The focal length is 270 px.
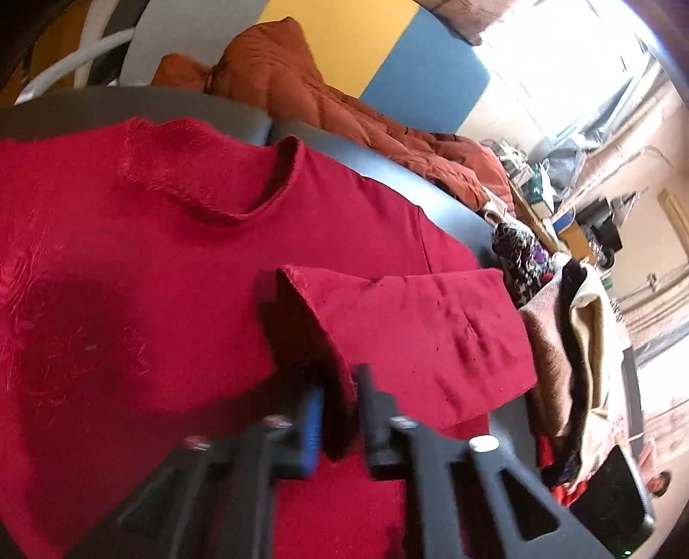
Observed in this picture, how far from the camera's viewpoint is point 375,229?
199 mm

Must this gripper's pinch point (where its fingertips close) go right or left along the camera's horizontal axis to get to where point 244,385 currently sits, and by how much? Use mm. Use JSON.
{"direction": "left", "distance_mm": 42}

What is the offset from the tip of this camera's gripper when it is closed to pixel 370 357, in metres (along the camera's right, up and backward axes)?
(0.017, 0.004, -0.006)

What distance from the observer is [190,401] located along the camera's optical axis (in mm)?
93

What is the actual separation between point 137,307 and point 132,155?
10.8cm

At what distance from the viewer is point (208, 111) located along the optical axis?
191 mm

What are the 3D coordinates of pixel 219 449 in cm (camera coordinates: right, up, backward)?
(-3.5, -4.4, -6.3)

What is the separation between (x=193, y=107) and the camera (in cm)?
18.3

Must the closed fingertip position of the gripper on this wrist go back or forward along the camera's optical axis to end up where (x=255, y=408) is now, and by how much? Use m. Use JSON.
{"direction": "back", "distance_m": 0.025}

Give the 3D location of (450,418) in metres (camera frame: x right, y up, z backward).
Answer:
(0.069, -0.075, -0.143)

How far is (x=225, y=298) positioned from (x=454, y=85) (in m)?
0.953

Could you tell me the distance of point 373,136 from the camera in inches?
16.14

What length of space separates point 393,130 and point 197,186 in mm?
685

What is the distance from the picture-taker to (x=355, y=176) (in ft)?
0.712

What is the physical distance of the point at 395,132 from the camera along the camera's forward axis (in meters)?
0.628

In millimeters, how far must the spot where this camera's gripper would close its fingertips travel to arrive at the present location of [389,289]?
63

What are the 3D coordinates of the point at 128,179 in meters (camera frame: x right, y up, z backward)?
(-0.126, 0.072, -0.109)

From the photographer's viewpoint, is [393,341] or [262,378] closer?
[262,378]

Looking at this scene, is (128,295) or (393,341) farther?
(393,341)

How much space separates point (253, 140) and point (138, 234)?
155mm

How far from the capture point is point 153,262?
0.344 ft

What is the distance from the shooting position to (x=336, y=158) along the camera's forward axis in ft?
0.832

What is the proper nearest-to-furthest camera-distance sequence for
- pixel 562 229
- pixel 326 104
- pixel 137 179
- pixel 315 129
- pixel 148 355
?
pixel 148 355 < pixel 137 179 < pixel 315 129 < pixel 326 104 < pixel 562 229

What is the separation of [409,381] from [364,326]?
4.1cm

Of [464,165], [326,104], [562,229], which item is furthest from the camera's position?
[562,229]

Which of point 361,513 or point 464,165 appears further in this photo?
point 464,165

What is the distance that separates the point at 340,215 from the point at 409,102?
74.6cm
